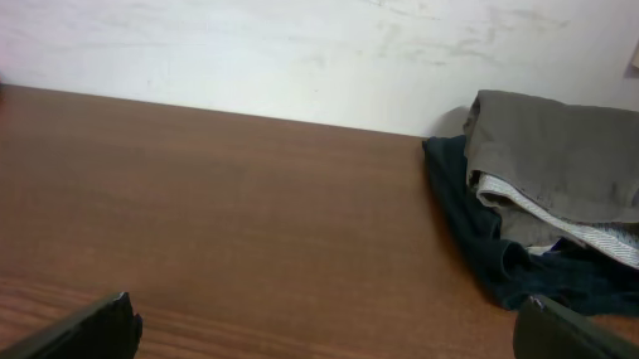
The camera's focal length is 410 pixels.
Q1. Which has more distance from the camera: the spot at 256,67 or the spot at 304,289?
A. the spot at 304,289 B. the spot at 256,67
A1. B

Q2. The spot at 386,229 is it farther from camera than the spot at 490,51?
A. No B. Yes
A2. A

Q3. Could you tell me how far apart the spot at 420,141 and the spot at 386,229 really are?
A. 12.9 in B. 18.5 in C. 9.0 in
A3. C

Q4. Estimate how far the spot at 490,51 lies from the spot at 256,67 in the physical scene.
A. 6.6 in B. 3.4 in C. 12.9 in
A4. C

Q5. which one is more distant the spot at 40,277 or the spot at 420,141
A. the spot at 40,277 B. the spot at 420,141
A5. B

